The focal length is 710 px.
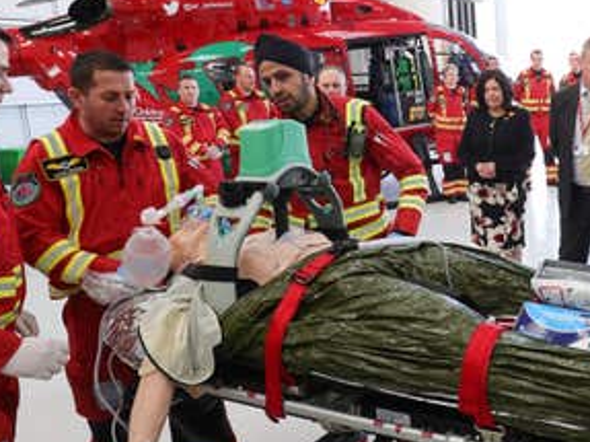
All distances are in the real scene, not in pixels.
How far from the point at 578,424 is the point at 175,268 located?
119 centimetres

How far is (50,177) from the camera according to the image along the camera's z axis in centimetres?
222

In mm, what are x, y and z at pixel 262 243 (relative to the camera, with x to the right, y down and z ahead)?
(-79, 60, 1904)

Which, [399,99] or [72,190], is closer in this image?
[72,190]

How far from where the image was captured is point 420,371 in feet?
4.49

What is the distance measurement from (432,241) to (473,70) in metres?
6.86

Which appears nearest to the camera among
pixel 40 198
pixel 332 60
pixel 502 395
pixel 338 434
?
pixel 502 395

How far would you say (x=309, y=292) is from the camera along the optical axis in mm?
1614

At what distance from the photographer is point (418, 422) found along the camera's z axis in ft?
4.72

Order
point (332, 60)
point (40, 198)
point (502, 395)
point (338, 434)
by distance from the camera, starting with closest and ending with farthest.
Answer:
point (502, 395), point (338, 434), point (40, 198), point (332, 60)

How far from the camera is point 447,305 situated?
1442mm

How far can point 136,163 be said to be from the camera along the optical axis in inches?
91.3

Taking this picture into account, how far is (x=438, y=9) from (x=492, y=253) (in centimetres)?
1365

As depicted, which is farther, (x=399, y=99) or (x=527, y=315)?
(x=399, y=99)

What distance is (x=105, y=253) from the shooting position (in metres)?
2.27

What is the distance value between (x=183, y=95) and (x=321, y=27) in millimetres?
1777

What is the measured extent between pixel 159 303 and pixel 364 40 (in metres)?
6.38

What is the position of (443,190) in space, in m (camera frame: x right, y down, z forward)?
(1.75, -0.36, 8.25)

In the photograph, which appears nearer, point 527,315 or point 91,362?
point 527,315

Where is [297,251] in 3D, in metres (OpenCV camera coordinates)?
(0.01, 0.08, 1.88)

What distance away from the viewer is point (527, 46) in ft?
44.3

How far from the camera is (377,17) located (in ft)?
26.3

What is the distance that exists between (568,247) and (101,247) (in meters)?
2.51
